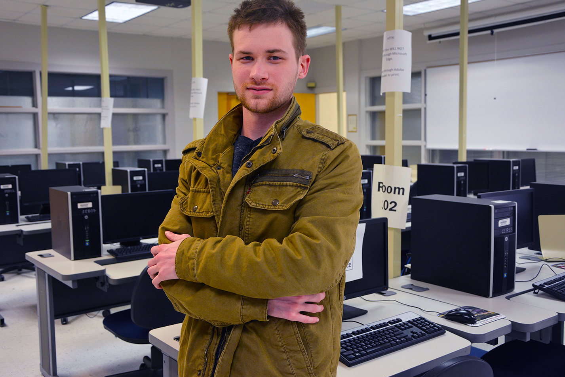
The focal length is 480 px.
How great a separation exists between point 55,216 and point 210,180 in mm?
2476

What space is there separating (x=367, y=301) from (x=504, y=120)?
238 inches

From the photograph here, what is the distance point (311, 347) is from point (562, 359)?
1711 mm

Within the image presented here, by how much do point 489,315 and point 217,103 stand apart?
26.6ft

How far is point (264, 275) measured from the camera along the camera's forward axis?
103cm

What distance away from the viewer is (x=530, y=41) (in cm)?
691

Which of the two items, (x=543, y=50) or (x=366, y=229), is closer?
(x=366, y=229)

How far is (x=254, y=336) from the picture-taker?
1092 millimetres

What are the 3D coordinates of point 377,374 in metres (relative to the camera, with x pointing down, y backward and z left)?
(0.60, -1.56, -0.31)

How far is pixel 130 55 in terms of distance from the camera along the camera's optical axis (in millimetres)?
8524

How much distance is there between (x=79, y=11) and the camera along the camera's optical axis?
6.66 m

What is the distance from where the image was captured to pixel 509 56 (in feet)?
23.5

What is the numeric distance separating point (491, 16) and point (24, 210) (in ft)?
22.0

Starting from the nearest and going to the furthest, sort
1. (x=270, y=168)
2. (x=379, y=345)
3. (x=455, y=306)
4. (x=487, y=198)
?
1. (x=270, y=168)
2. (x=379, y=345)
3. (x=455, y=306)
4. (x=487, y=198)

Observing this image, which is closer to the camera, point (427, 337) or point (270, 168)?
point (270, 168)

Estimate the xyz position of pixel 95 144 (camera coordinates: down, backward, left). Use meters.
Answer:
(-0.78, -8.42, 3.31)

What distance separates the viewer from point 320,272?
1.06 m

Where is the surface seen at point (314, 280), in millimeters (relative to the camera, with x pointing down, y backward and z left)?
(203, -1060, -71)

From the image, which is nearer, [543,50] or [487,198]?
[487,198]

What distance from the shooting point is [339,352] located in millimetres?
1201

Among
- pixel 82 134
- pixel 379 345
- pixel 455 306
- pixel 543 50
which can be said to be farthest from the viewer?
pixel 82 134

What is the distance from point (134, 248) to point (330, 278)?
95.9 inches

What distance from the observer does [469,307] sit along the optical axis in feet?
6.81
